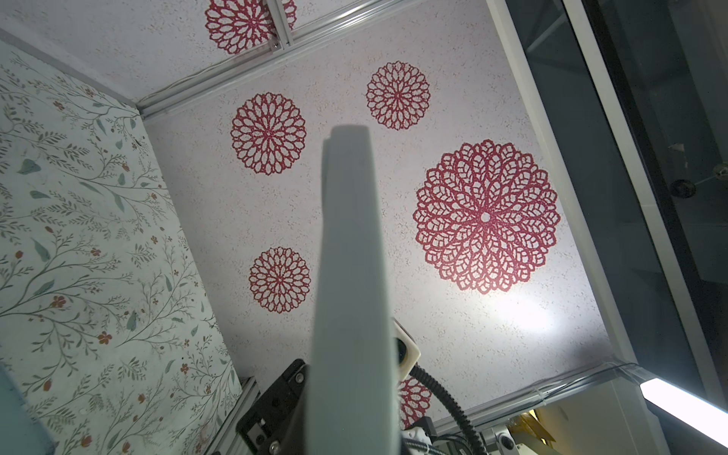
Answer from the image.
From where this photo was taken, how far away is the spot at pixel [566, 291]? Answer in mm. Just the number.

677

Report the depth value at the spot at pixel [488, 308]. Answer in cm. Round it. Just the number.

68

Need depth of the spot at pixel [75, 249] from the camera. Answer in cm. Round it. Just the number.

38

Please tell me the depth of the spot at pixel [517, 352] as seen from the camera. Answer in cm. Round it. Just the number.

68

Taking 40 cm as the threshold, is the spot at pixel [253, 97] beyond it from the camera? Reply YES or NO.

YES

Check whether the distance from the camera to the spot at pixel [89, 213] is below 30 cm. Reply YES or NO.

NO

